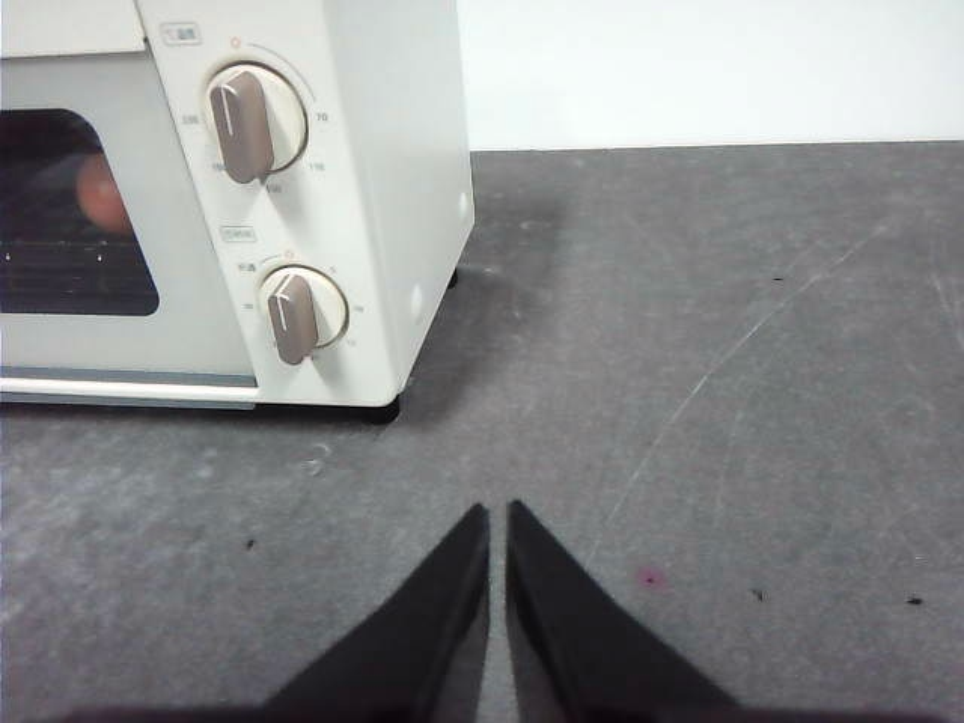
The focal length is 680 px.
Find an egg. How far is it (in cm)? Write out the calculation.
Location: (100, 195)
Edges: (85, 161), (111, 230)
Size in pixels = √((111 − 85)² + (230 − 161)²) = 74 px
Actual size ≈ 2.7 cm
Distance = focal length × actual size ÷ size in pixels = 680 × 2.7 ÷ 74 = 24.8 cm
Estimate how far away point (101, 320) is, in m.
0.298
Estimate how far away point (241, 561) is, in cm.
26.6
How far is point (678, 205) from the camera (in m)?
0.538
